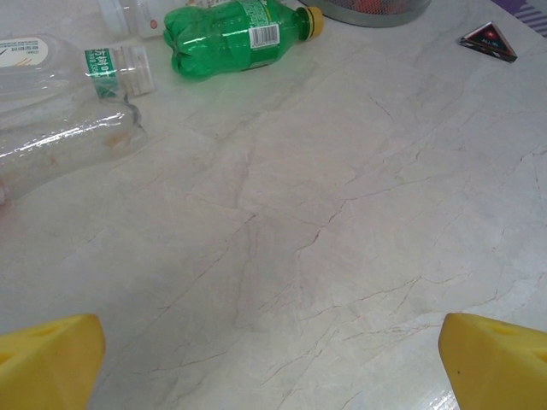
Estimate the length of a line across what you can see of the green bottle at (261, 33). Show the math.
Real size ≈ 16.1 cm
Endpoints: (168, 45), (322, 26)
Size in the image = √((322 − 168)² + (45 − 26)²) = 155 px
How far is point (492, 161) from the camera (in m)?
0.333
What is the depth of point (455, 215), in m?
0.299
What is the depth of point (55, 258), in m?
0.243
